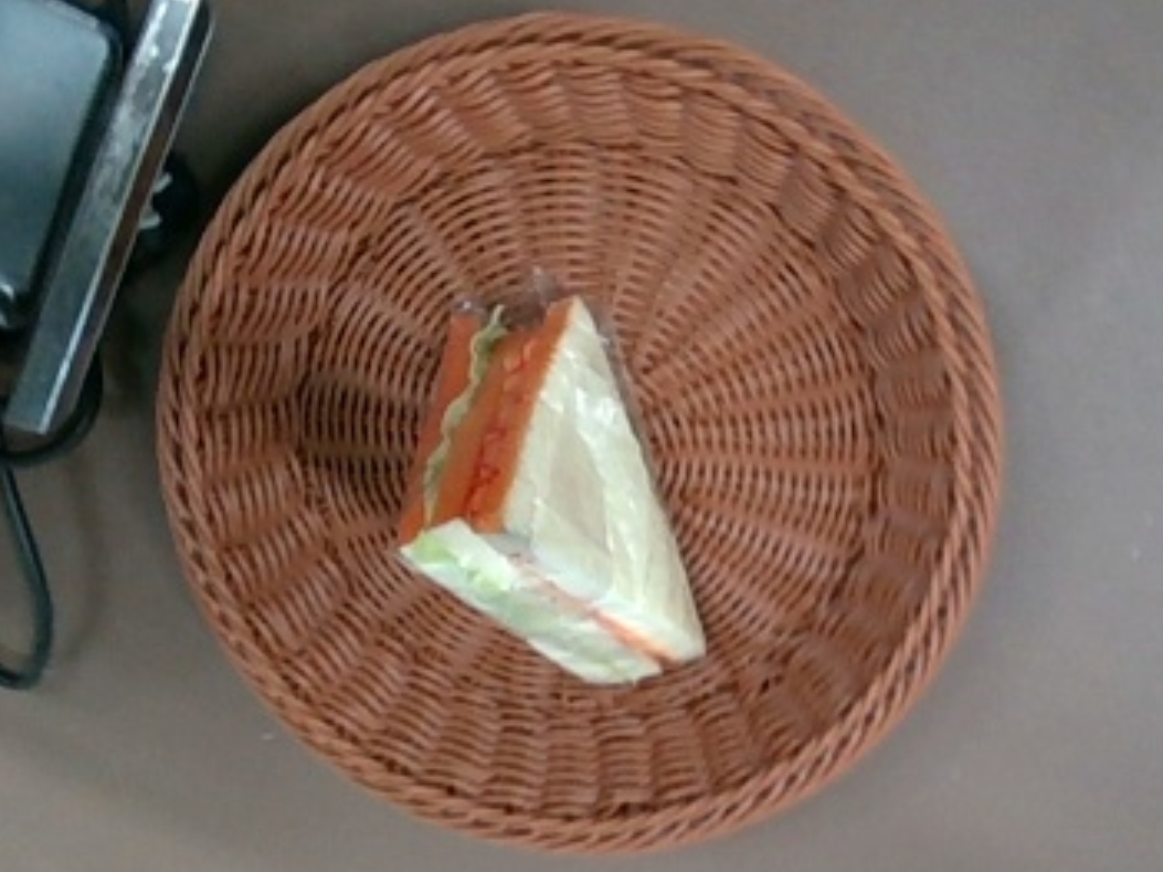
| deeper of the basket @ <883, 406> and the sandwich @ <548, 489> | The basket. |
